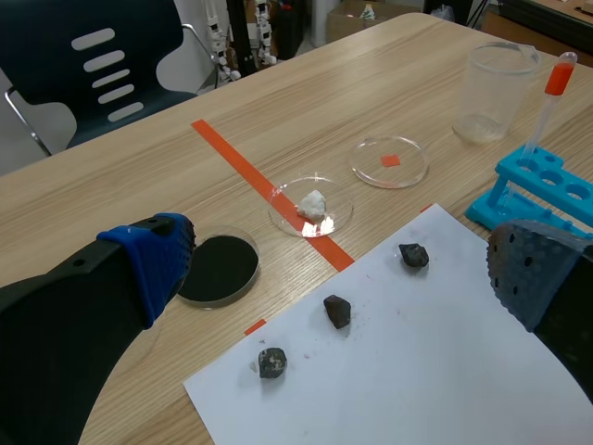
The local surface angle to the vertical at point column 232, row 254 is 87 degrees.
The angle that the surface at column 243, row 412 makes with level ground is 1 degree.
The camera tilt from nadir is 41 degrees.
